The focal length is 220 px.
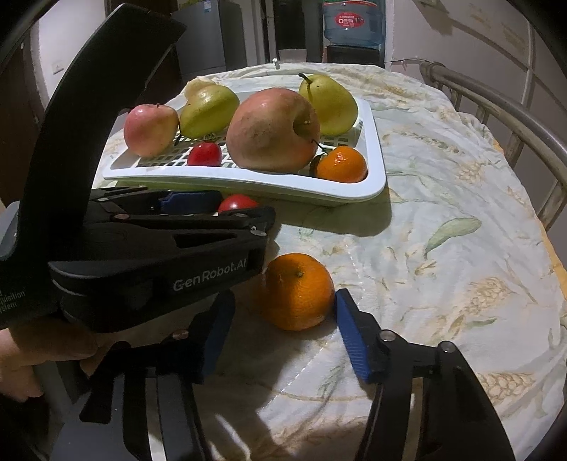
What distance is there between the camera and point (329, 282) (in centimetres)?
10.7

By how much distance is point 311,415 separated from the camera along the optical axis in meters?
0.081

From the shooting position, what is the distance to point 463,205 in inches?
6.17

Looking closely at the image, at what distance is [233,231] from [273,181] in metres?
0.063

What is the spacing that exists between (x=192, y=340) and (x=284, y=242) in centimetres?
9.5

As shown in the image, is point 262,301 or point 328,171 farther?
point 328,171

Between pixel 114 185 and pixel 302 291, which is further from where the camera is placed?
pixel 114 185

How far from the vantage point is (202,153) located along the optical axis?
17.4 cm

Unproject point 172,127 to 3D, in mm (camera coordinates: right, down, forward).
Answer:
(-134, -133, 217)

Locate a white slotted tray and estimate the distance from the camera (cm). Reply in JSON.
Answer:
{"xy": [248, 182], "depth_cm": 14.7}

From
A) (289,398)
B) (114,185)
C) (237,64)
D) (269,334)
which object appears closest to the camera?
(289,398)

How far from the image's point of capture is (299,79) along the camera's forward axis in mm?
449

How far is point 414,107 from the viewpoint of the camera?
0.339m

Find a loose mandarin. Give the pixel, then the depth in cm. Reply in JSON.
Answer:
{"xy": [298, 290], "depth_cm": 9.9}

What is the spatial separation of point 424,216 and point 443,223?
1.9cm

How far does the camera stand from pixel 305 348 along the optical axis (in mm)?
105

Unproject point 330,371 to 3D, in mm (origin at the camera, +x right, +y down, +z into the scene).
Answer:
(25, 70, 96)

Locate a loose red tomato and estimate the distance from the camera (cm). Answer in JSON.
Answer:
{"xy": [236, 204], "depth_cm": 14.0}

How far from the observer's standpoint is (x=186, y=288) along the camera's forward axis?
0.199ft

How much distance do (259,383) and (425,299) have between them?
0.367ft
